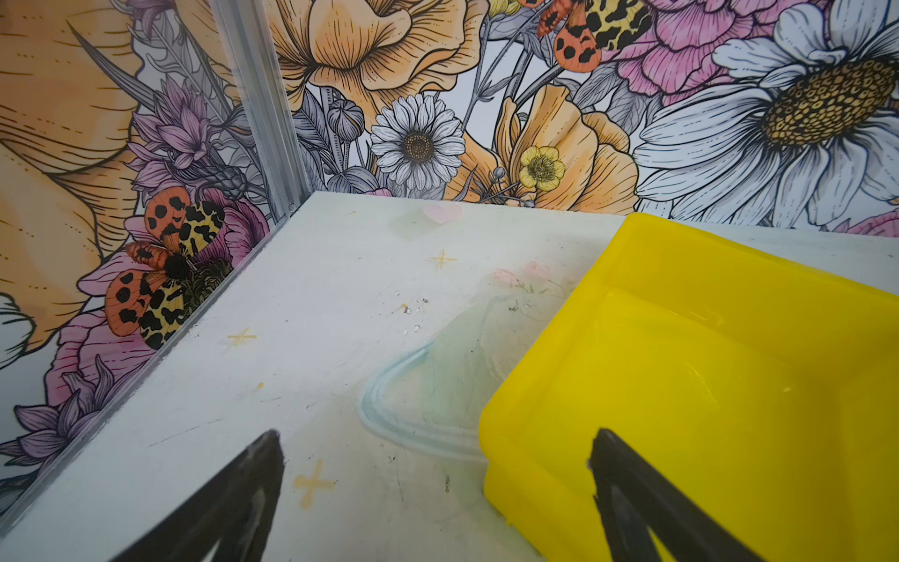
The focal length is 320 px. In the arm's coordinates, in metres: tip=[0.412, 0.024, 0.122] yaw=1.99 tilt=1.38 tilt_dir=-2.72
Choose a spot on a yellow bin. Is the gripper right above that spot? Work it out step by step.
Yellow bin: at (713, 350)
Where the gripper would land: (434, 561)
Gap right in the picture ≈ 0.227 m
Gap up in the picture ≈ 0.121 m
Picture right, in the arm's axes = (cos(yaw), sin(yaw)) = (cos(1.99), sin(1.99)) = (-0.407, 0.913)
Picture up, in the arm's axes = (-sin(yaw), cos(yaw)) = (-0.913, -0.407)
Move = gap right × picture right + gap up × picture up = 0.227 × (-0.407, 0.913) + 0.121 × (-0.913, -0.407) = (-0.203, 0.158) m
Target = tip + move = (0.412, 0.024) + (-0.203, 0.158) = (0.209, 0.182) m
Distance to move = √((-0.203)² + 0.158²) = 0.257 m
Lined up (within 0.02 m)? 0.257 ≥ 0.02, so no
